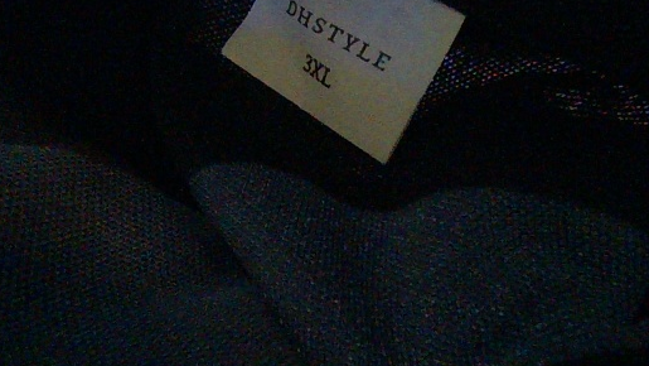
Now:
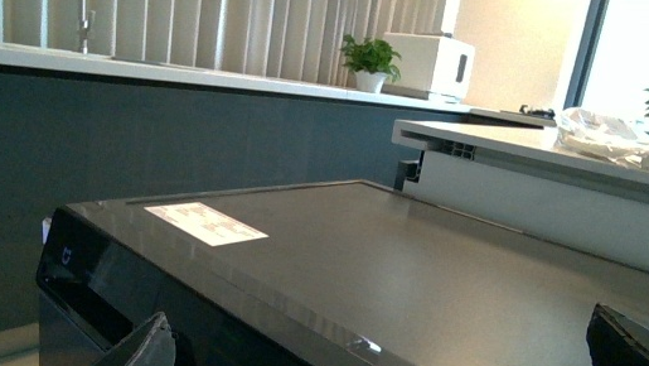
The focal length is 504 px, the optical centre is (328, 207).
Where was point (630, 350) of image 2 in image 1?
on the gripper
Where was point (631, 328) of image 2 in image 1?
on the gripper
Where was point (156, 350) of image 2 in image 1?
on the gripper
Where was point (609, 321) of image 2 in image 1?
on the gripper
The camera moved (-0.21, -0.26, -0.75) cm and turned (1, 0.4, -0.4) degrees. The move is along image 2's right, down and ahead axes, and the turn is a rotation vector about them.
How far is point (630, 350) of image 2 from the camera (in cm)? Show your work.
In image 1: it moves with the camera, so can't triangulate
Depth by eye ≈ 8.6 cm
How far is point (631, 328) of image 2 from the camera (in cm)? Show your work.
In image 1: it moves with the camera, so can't triangulate
Depth by eye ≈ 9.0 cm
